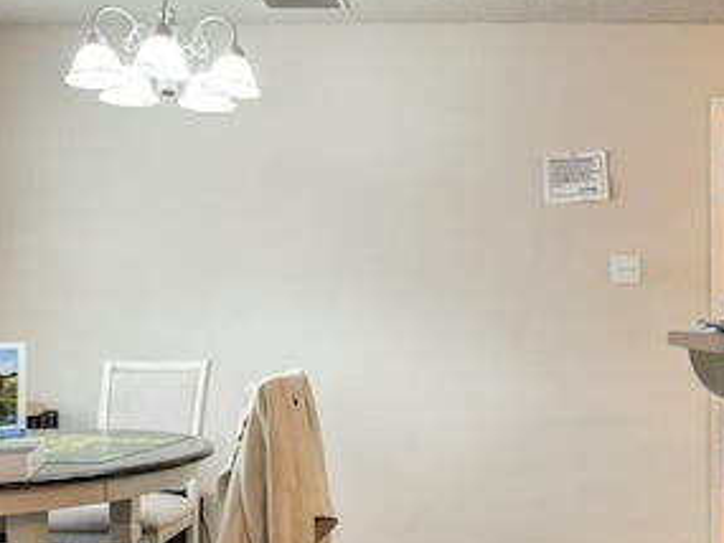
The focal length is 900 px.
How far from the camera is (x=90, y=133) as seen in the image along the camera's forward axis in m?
4.02

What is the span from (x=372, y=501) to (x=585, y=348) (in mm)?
1112

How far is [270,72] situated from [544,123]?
119cm

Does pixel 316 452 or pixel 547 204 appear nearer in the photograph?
pixel 316 452

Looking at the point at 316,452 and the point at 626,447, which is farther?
the point at 626,447

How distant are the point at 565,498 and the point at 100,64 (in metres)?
2.49

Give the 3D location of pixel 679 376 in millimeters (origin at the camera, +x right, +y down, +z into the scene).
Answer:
(1343, 446, 3648)

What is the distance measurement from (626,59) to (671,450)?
167 cm

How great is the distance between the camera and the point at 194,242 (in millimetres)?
3941

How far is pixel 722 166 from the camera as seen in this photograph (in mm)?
3620

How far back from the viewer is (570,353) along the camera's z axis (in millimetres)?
3728

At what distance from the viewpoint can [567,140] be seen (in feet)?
12.3

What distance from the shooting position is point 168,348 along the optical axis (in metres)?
3.94

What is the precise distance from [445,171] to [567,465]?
1.35m

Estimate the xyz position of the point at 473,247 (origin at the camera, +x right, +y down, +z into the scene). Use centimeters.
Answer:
(48, -10, 380)

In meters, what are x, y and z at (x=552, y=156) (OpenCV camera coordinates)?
(0.82, -0.49, 3.75)

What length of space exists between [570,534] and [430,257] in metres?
1.31

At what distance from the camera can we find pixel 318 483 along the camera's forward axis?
2.20 metres

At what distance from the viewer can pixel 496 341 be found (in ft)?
12.4

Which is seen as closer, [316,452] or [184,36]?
[316,452]

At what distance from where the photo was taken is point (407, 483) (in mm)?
3793
